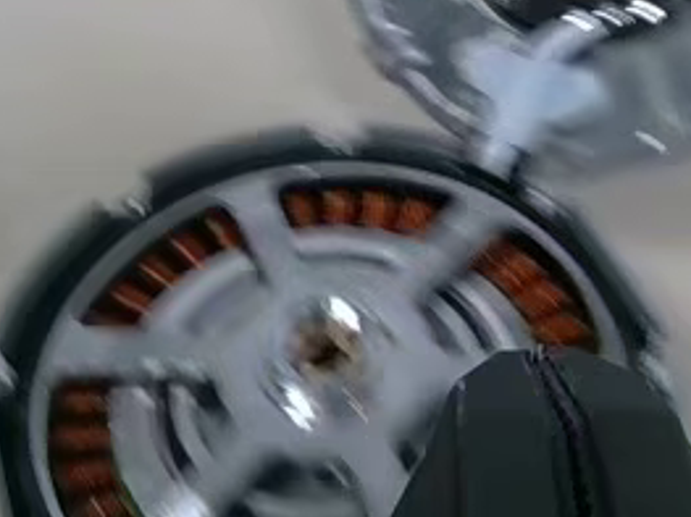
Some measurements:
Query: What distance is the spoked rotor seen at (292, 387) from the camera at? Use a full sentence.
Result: The spoked rotor seen at (292, 387) sits 14.3 cm from the camera.
